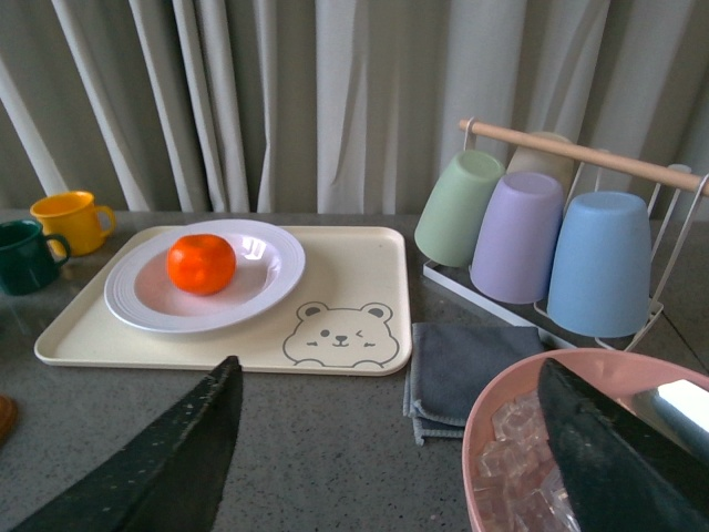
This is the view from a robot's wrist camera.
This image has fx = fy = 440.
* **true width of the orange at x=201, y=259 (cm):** 7.5
